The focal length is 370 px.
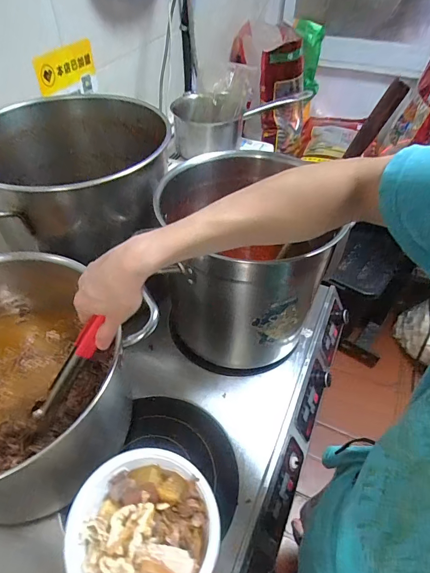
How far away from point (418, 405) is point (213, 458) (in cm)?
39.4

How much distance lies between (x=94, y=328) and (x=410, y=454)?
1.158 feet

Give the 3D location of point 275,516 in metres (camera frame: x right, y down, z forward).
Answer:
(0.098, 0.376, 0.587)

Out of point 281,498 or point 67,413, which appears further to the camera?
point 281,498

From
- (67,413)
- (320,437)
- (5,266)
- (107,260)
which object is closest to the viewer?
(107,260)

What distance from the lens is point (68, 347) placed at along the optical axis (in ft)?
2.016

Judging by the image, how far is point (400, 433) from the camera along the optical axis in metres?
0.359

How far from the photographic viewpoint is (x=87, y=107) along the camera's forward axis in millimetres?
746

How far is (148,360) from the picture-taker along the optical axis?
818mm

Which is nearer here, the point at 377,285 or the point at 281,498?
the point at 281,498

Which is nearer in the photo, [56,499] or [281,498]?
[56,499]

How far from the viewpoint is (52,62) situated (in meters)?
0.820

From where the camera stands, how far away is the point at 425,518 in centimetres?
28.6

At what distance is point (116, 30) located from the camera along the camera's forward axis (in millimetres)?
938

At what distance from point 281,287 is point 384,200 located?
0.208m

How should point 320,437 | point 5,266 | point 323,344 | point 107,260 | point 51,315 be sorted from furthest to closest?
point 320,437
point 323,344
point 51,315
point 5,266
point 107,260

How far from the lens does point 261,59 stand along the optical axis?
4.649 ft

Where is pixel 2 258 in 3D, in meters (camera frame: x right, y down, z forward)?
(-0.343, -0.044, 0.581)

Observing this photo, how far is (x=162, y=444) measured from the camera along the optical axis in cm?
63.0

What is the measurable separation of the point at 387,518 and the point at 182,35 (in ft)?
3.998

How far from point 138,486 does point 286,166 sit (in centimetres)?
59.1

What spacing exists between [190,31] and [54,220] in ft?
2.688

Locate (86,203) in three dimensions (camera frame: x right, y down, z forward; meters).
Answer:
(-0.216, -0.138, 0.616)
